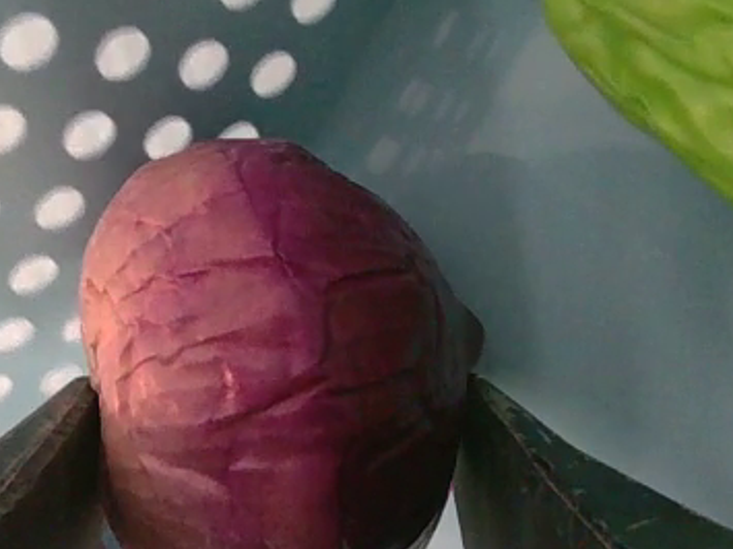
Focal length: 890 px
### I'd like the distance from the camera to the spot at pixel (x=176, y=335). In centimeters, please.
10.6 cm

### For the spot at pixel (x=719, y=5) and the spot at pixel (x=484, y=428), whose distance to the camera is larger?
The spot at pixel (x=484, y=428)

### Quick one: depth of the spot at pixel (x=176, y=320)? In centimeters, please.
10.7 cm

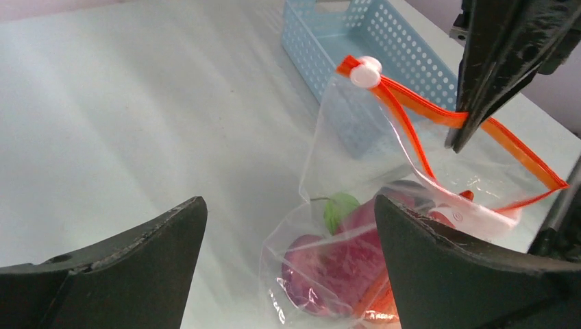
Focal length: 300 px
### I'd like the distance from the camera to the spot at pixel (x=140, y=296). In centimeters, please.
8.4 cm

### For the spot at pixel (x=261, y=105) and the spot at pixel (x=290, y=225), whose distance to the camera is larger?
The spot at pixel (x=261, y=105)

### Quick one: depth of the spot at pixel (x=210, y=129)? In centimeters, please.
40.2 cm

